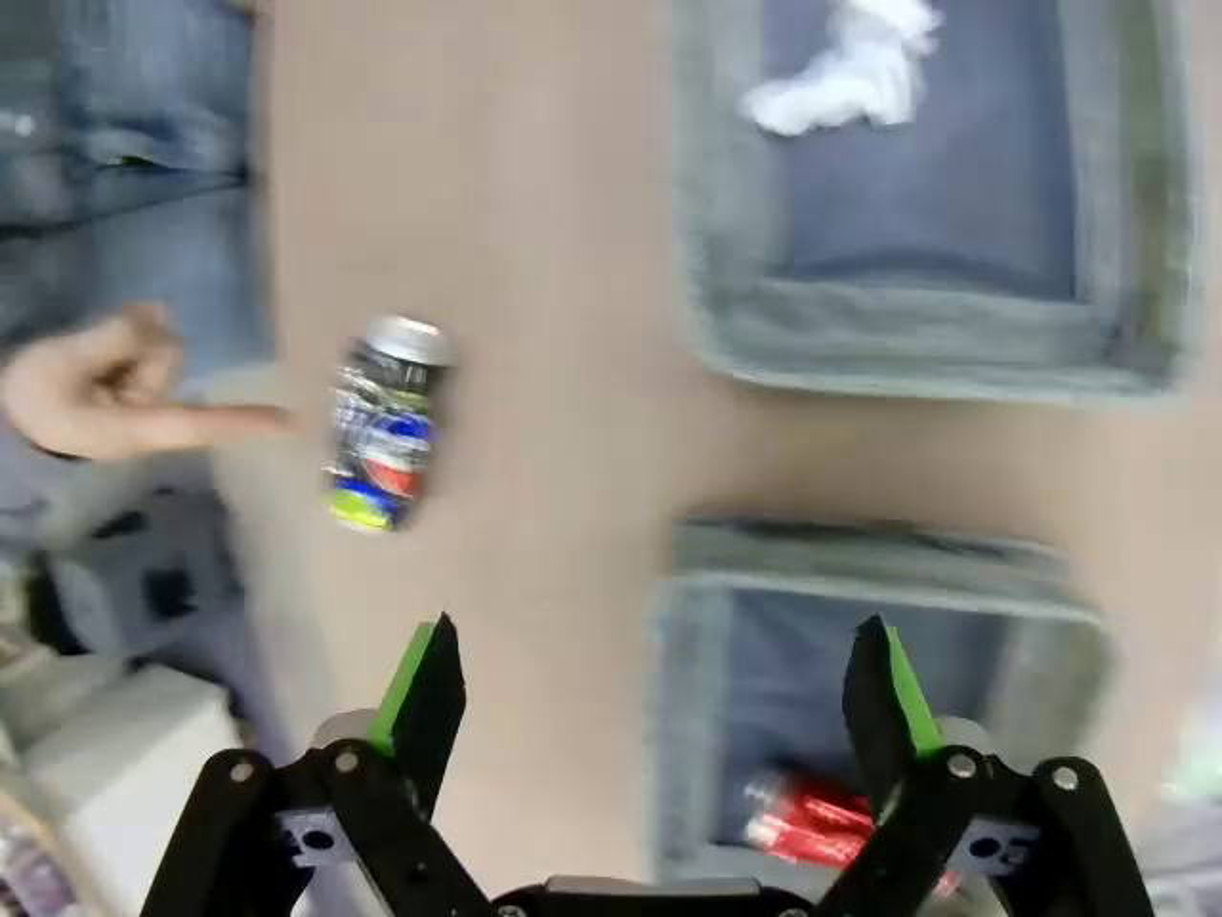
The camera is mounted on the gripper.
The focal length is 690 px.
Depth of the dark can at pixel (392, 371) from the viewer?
33.9 centimeters

